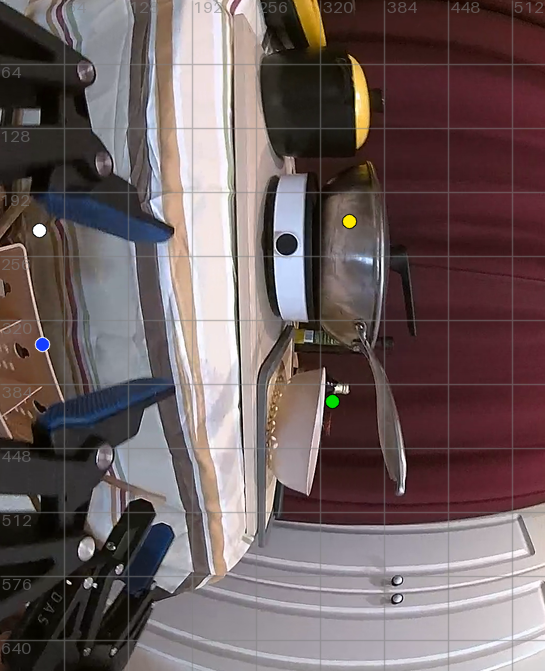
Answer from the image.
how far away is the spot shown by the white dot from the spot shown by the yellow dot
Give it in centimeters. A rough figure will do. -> 43
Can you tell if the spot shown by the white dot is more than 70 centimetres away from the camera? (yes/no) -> no
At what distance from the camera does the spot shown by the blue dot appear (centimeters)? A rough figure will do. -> 22
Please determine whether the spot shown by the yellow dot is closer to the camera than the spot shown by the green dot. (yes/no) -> yes
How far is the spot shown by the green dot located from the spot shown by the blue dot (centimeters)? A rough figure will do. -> 85
